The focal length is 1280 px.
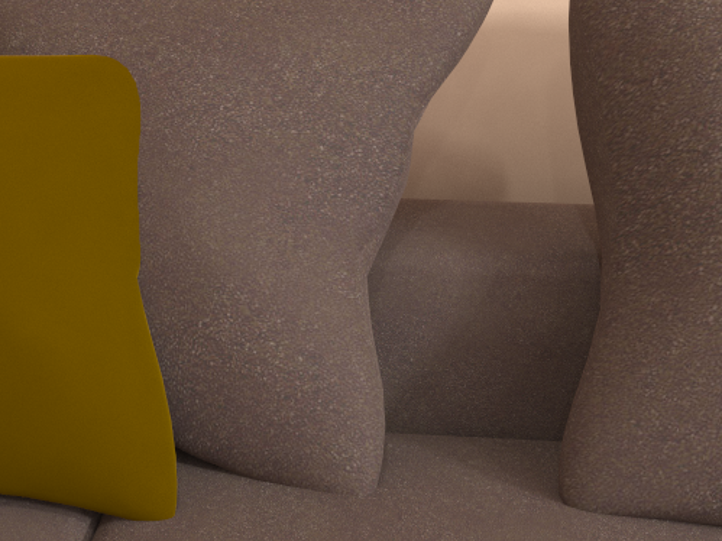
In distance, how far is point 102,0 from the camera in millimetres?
1491

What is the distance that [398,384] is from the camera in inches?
61.4

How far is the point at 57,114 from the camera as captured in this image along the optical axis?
1349 millimetres

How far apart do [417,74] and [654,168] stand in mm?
286

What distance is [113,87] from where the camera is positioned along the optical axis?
4.59 ft

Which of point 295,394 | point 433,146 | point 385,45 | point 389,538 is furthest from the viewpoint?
point 433,146

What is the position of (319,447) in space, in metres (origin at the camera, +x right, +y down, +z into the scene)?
(-0.05, 0.19, 1.37)

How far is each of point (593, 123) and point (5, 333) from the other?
0.68m

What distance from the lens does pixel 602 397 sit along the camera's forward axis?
4.49 ft

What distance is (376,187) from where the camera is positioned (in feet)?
4.73

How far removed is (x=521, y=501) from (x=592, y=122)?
1.39ft

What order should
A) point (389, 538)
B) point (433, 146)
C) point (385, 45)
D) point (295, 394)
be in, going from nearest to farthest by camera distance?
point (389, 538)
point (295, 394)
point (385, 45)
point (433, 146)

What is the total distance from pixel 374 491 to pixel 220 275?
28 centimetres

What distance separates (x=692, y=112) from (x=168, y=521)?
2.23ft

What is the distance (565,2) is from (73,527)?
1044mm

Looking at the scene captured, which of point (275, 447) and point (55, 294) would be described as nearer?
point (55, 294)

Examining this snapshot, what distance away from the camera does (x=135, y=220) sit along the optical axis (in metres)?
1.37

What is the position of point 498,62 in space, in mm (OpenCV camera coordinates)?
(199, -304, 1900)

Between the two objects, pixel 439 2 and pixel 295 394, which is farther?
pixel 439 2

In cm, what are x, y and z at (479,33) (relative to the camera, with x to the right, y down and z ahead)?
(17, -34, 189)

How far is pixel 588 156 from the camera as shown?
58.2 inches

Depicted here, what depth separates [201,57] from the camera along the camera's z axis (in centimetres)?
142
